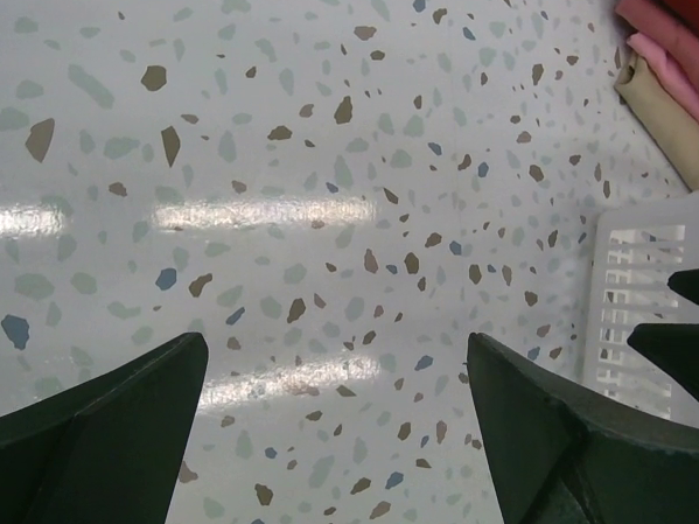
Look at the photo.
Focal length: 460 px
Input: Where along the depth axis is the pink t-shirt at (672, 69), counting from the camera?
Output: 19.7 in.
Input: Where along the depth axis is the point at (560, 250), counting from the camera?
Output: 18.7 in.
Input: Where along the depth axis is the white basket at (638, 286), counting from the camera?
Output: 17.6 in.
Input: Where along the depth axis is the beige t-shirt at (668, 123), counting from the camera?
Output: 20.5 in.
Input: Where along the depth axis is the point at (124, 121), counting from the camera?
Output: 11.8 in.
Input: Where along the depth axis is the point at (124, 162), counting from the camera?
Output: 11.8 in.
